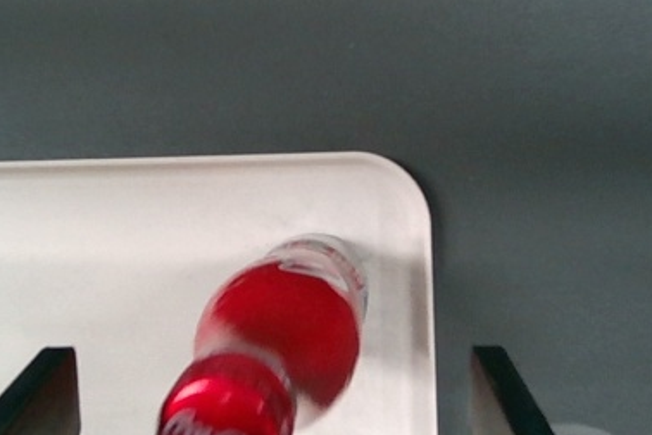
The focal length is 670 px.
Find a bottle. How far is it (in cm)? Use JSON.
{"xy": [278, 330], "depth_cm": 19.9}
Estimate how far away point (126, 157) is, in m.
0.33
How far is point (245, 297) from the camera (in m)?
0.21
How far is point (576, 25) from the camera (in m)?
0.31
